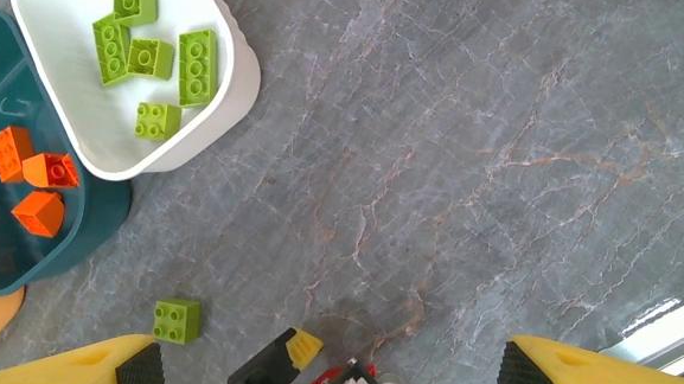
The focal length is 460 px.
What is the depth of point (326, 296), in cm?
35.6
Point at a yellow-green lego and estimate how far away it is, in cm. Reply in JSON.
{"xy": [112, 34], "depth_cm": 42.4}
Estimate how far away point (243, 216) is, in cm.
38.5
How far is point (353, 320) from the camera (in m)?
0.35
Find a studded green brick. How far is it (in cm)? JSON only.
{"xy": [177, 315], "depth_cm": 37.7}
